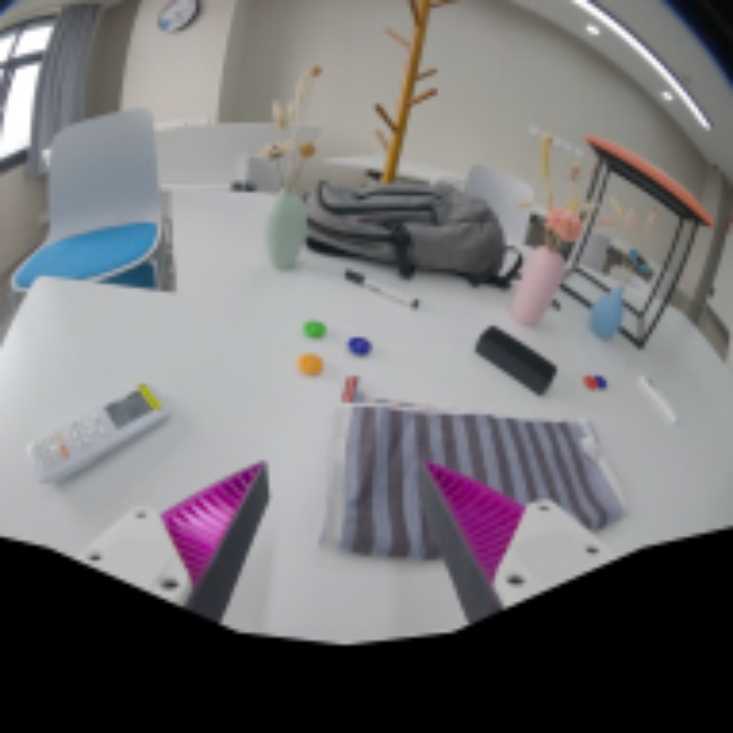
<question>distance camera the point at column 623, row 243
A) 984.1 cm
B) 238.5 cm
C) 484.5 cm</question>
<answer>B</answer>
<question>farther from camera: the point at column 439, row 427 than the point at column 520, row 305?
A) No
B) Yes</question>
<answer>A</answer>
<question>distance from camera to the point at column 408, row 439?
A) 10.5 cm
B) 60.6 cm
C) 33.7 cm
D) 18.8 cm</question>
<answer>C</answer>
<question>From the camera, how far is the point at column 113, row 512?
A) 20.2 cm
B) 9.9 cm</question>
<answer>A</answer>
<question>Give the depth of the point at column 201, row 182 relative to the camera.
A) 224.6 cm
B) 772.7 cm
C) 416.6 cm
D) 121.1 cm</question>
<answer>D</answer>
<question>What distance separates the point at column 443, row 412 from the camera?
A) 18.6 cm
B) 37.8 cm
C) 76.9 cm
D) 9.2 cm</question>
<answer>B</answer>
